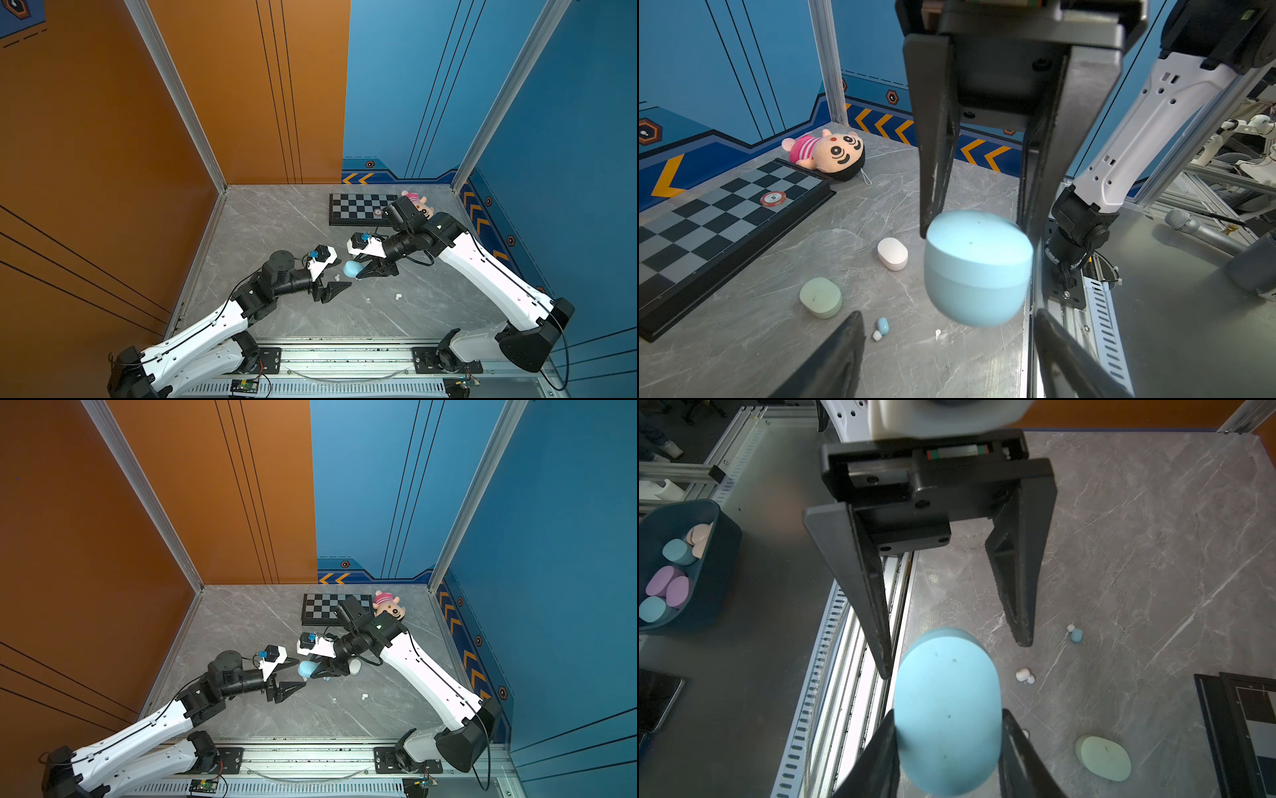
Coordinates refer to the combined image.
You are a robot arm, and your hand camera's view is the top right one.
[request] As seen in the photo, which lies farther from the camera: the white oval case seen at (893, 254) or the pale green oval case seen at (820, 298)?
[reply] the white oval case
[request] How far away does the red-and-white poker chip seen at (772, 198) sit from the point where this was shot, in m? Round it.
[reply] 0.42 metres
[request] Figure out the length of the white oval case seen at (893, 254). In m, please. Round it.
[reply] 0.06 metres
